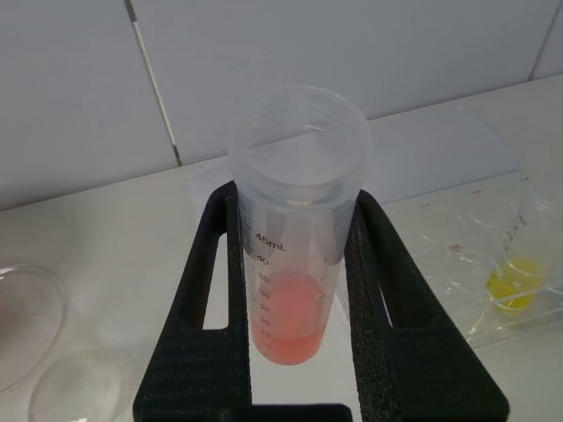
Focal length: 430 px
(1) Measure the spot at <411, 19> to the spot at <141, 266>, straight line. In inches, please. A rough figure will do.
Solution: 13
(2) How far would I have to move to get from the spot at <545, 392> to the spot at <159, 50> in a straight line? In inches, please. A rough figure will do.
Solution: 15
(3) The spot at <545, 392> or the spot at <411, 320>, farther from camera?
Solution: spot at <545, 392>
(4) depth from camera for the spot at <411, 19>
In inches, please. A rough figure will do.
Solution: 16
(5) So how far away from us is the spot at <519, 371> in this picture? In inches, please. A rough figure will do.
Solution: 11
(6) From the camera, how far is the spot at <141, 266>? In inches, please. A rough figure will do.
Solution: 14
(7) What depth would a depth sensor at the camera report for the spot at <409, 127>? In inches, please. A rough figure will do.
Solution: 18
